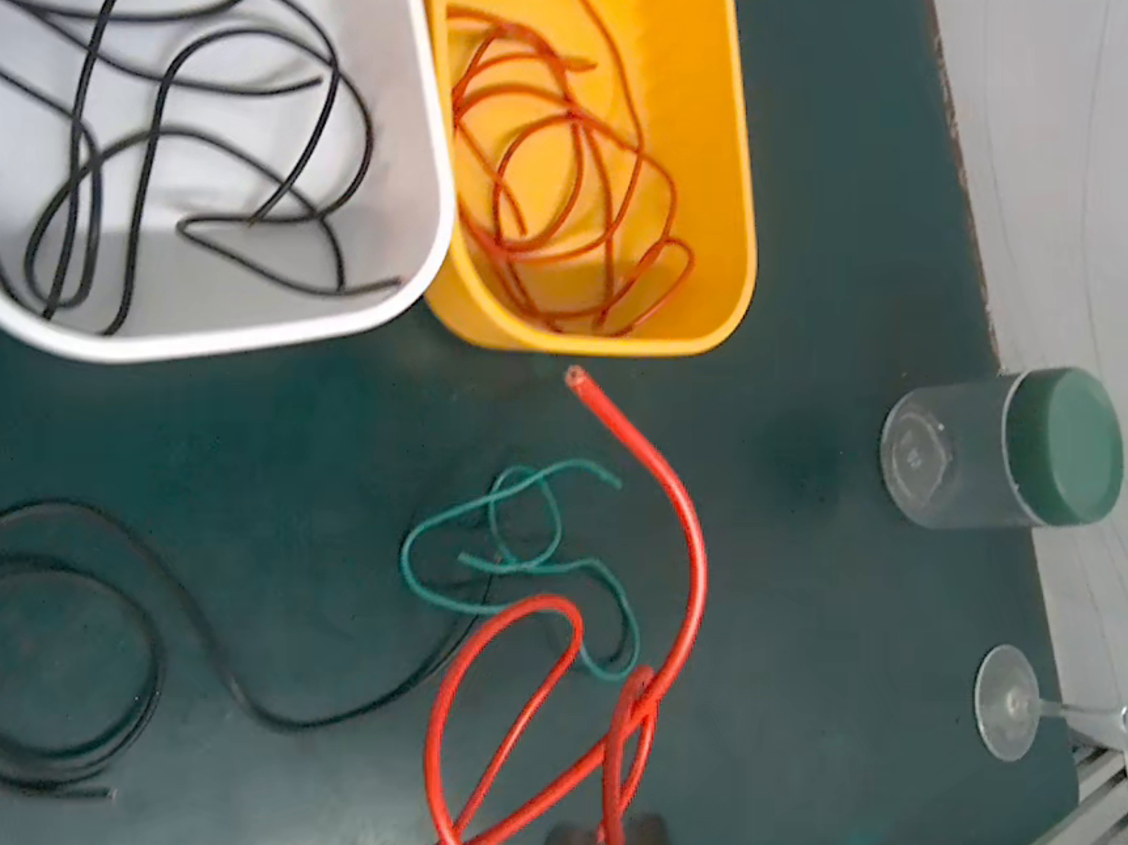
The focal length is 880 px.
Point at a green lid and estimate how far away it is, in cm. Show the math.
Location: (1065, 429)
Endpoints: (1061, 368), (1069, 524)
Apparent size = sqrt((1069 - 1061)^2 + (524 - 368)^2) = 156 px
True size ≈ 7.8 cm
Distance from the camera = focal length * true size / apparent size = 880 * 7.8 / 156 = 44.0 cm
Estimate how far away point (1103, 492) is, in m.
0.480
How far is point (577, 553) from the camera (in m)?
0.423
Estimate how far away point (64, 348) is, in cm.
25.9
